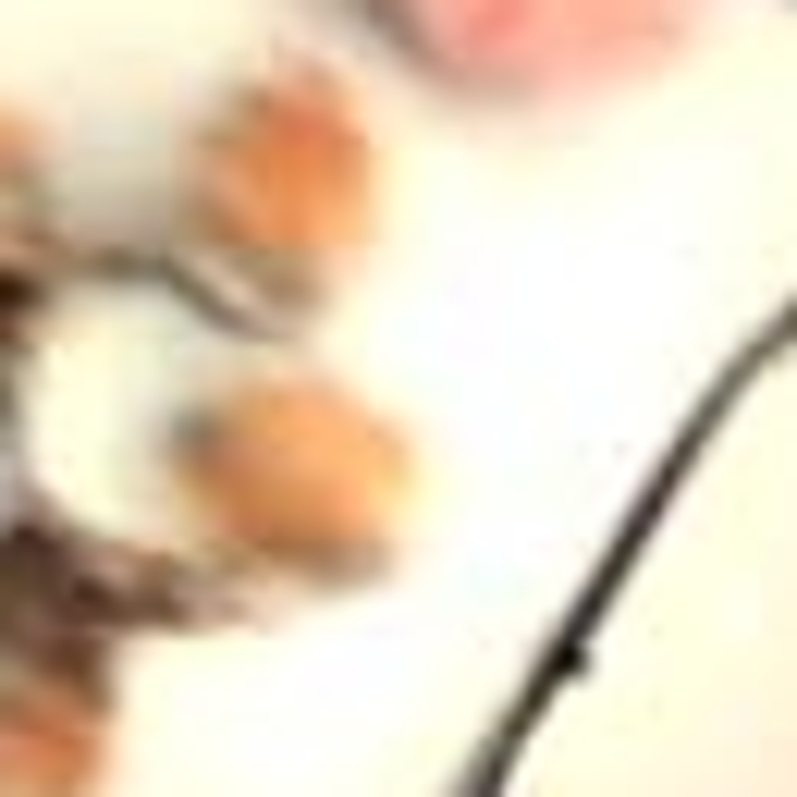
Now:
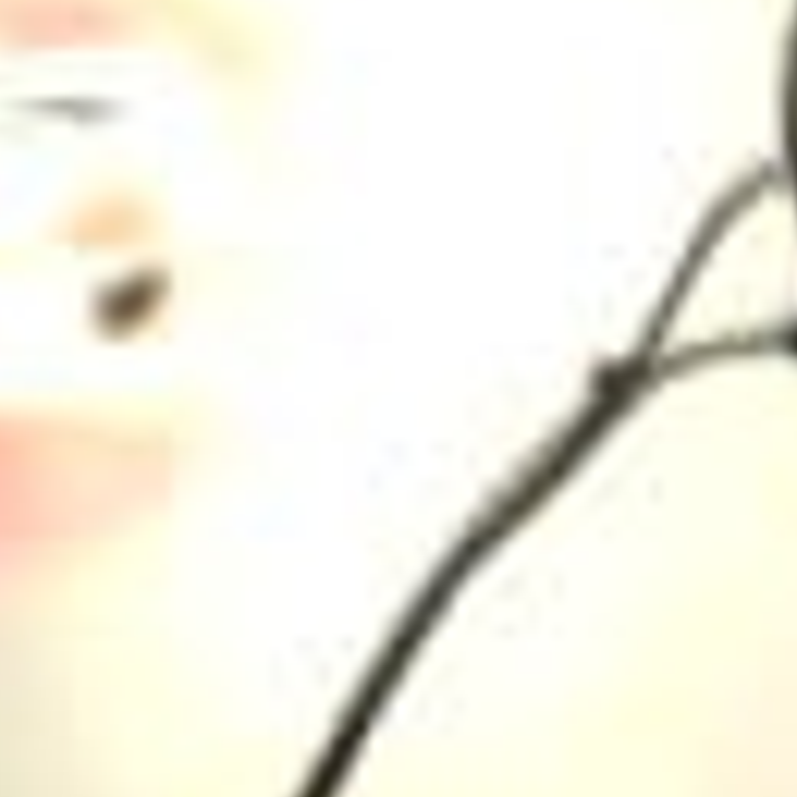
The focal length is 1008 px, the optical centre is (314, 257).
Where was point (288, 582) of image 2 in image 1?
[609, 302]
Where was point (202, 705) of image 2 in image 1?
[520, 389]
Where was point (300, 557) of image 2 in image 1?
[622, 285]
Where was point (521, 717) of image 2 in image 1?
[729, 523]
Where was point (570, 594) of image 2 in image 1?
[782, 419]
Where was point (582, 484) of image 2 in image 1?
out of view
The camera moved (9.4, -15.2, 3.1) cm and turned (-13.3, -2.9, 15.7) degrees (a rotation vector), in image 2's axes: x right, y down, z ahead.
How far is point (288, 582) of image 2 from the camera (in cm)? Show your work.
In image 1: (609, 302)
Lens distortion: too large to triangulate
Estimated depth ≈ 23.2 cm
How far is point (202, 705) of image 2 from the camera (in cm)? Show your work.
In image 1: (520, 389)
Lens distortion: too large to triangulate
Estimated depth ≈ 22.8 cm
